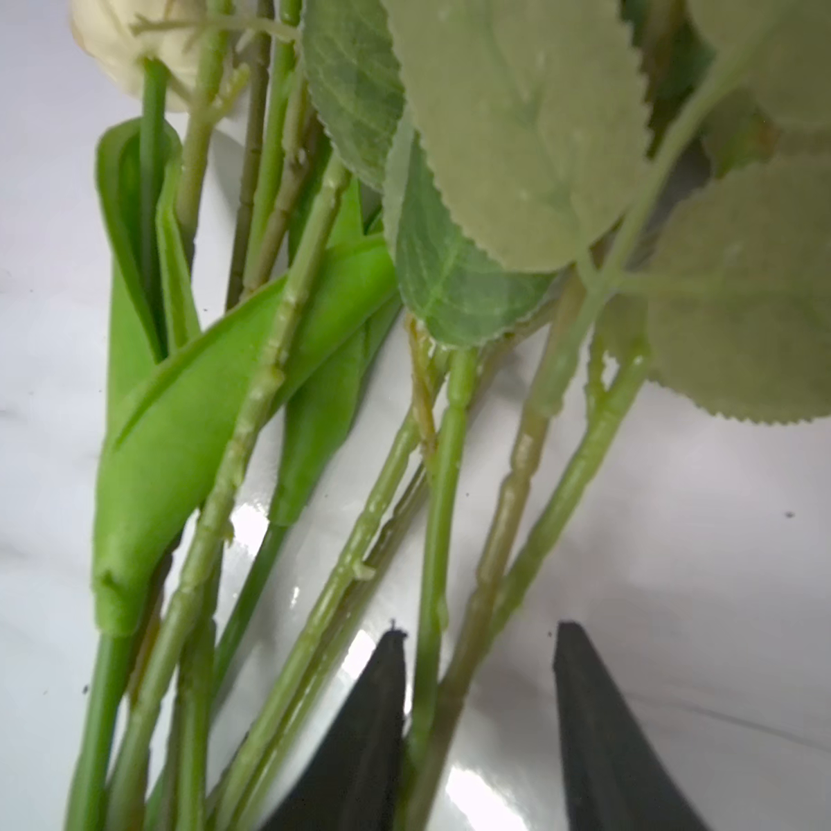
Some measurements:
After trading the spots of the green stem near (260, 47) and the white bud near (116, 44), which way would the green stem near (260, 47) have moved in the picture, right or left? Left
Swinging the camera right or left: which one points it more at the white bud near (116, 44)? Left
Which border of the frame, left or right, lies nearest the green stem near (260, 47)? Left
